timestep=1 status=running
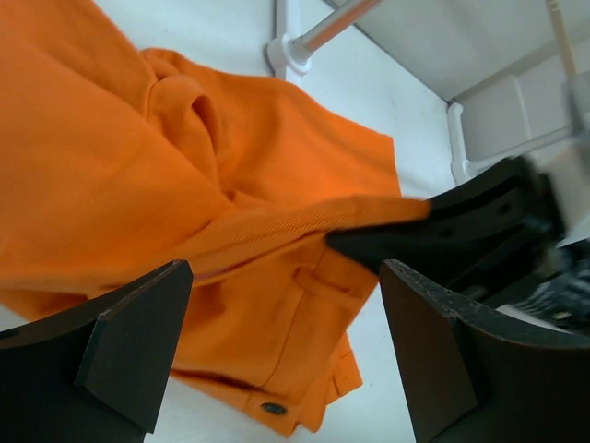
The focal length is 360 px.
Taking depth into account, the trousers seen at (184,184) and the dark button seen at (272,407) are 18.7 centimeters apart.
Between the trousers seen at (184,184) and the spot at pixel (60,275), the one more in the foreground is the spot at pixel (60,275).
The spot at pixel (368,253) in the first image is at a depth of 23.7 centimeters.
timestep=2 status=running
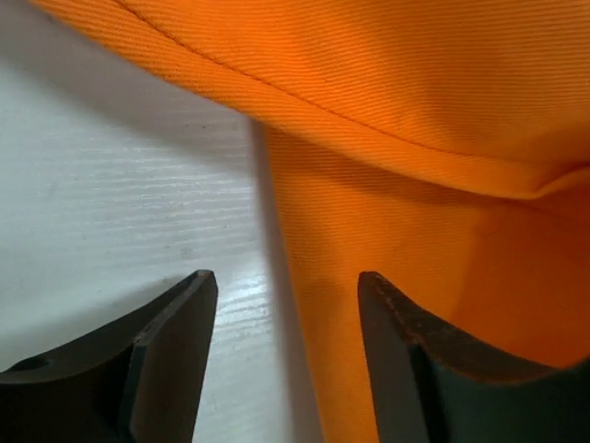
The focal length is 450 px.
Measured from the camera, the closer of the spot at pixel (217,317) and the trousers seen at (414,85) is the trousers seen at (414,85).
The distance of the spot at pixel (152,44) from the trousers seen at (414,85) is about 7.4 centimeters.
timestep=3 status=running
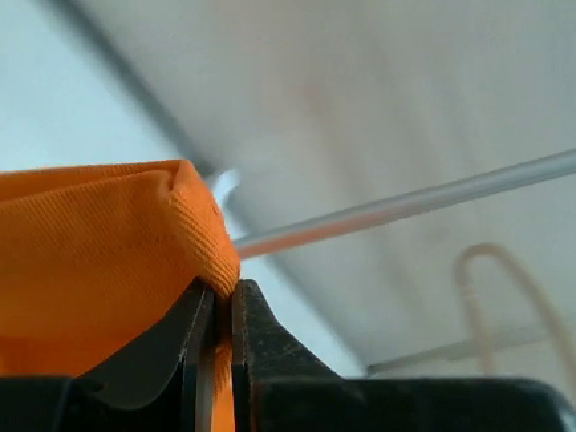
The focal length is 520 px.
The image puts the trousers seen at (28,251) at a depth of 13.8 centimeters.
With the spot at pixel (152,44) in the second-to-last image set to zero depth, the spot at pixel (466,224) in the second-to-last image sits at 6.7 centimeters.
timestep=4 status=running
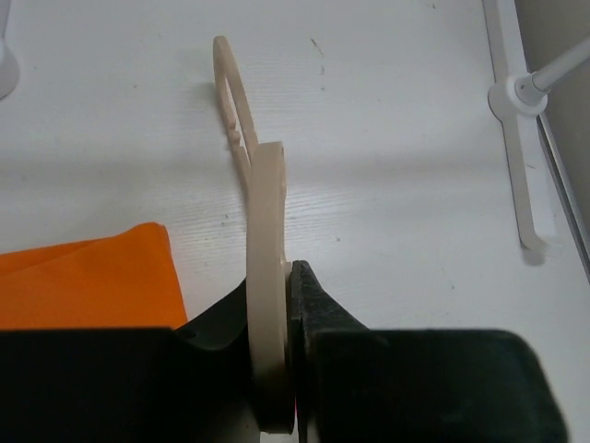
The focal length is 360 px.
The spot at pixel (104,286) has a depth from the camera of 24.7 centimeters.
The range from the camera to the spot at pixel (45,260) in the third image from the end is 13.2 centimeters.
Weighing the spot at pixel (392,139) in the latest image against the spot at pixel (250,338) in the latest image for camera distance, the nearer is the spot at pixel (250,338) in the latest image.
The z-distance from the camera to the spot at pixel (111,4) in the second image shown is 10.0 centimeters.
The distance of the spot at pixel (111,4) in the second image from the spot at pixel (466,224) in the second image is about 13.7 centimeters.
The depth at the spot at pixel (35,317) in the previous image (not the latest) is 15.0 centimeters.
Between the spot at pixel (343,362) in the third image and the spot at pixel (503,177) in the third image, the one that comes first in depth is the spot at pixel (503,177) in the third image.
